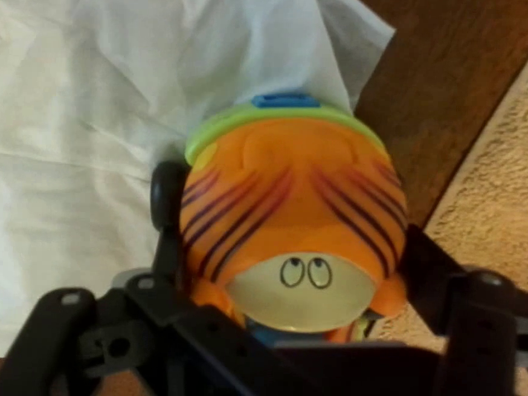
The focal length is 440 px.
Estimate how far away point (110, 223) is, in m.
0.174
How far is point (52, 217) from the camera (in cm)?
17.5
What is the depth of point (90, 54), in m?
0.153
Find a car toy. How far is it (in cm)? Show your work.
Location: (293, 202)
Edge pixels: (291, 332), (297, 93)
Span in the image = √((297 − 291)² + (332 − 93)²) = 239 px
Actual span ≈ 7.6 cm
Distance = focal length × actual span ÷ span in the image = 440 × 7.6 ÷ 239 = 14.0 cm
